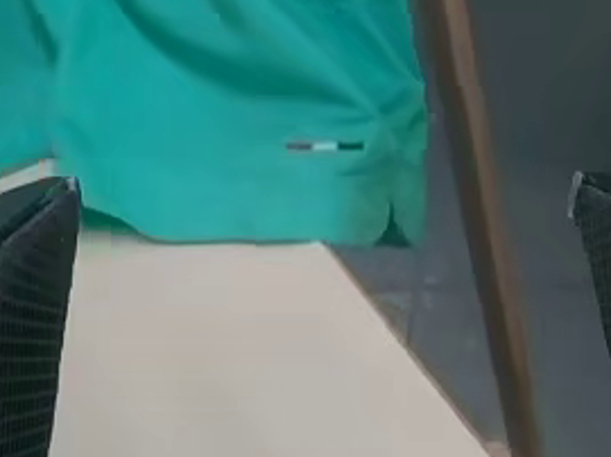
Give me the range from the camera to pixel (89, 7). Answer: 18.7 in
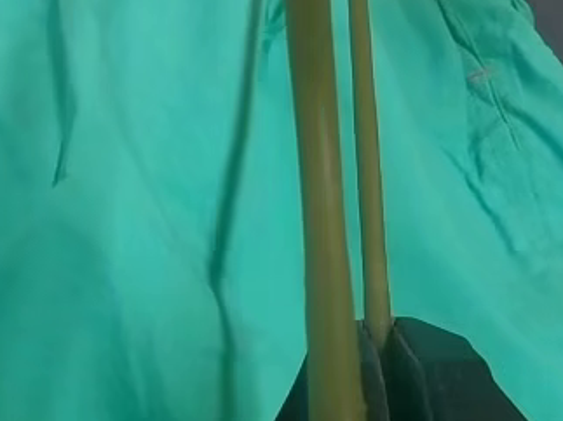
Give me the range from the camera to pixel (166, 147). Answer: 6.9 in
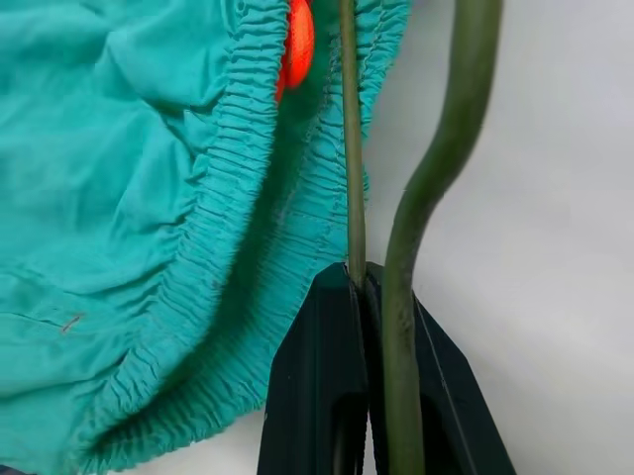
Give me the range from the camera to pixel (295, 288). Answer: 3.8 in
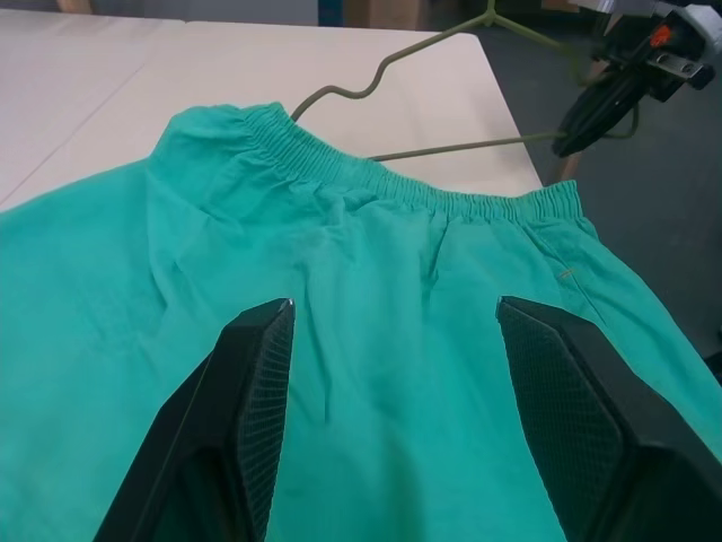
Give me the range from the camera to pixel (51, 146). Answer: 13.9 in
